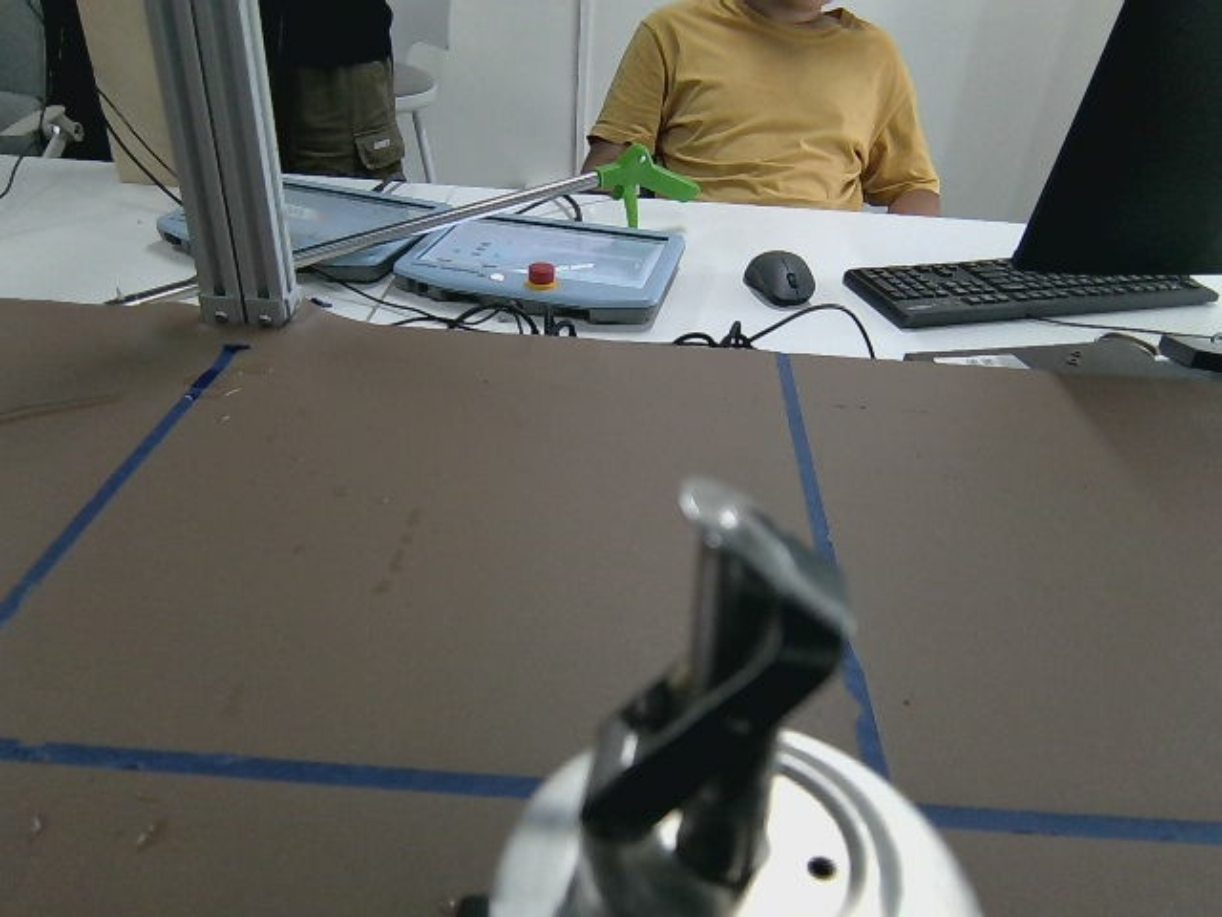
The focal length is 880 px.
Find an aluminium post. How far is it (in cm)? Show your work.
Location: (230, 174)
Edges: (179, 168), (277, 154)
Size in pixels = √((277 - 179)² + (168 - 154)²) = 99 px
Real size ≈ 6.5 cm
Depth = focal length × real size / size in pixels = 880 × 6.5 / 99 = 57.8 cm
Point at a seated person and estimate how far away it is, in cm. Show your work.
Location: (774, 96)
Edges: (608, 93), (917, 110)
Size in pixels = √((917 - 608)² + (110 - 93)²) = 309 px
Real size ≈ 52.1 cm
Depth = focal length × real size / size in pixels = 880 × 52.1 / 309 = 148.4 cm
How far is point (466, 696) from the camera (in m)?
0.384
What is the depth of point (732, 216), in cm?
125.5
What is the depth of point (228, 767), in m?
0.347
